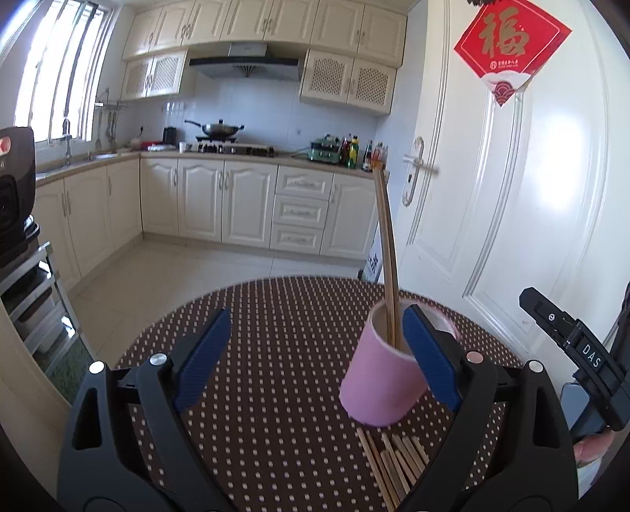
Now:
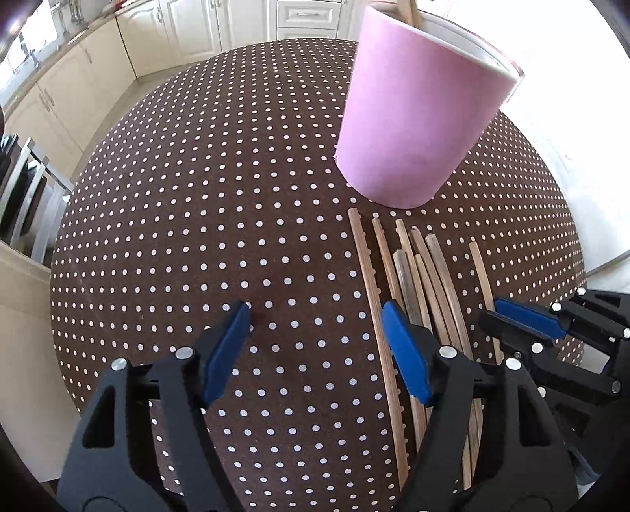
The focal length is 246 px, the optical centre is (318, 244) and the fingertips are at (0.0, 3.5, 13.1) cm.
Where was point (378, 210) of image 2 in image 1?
[370, 429]
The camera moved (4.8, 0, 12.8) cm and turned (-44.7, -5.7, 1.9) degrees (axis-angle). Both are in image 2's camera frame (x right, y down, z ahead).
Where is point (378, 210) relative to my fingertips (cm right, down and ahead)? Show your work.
Same point in image 1: (370, 429)
Lens distortion: too large to triangulate
Depth ~ 14.4 cm
Right of the camera ~ 3.7 cm
Down from the camera ~ -2.1 cm
Offset = (right, down, depth) - fingertips = (3.7, -2.1, 14.4) - (0.0, 3.5, 13.1) = (3.7, -5.6, 1.3) cm
Between the fingers? no
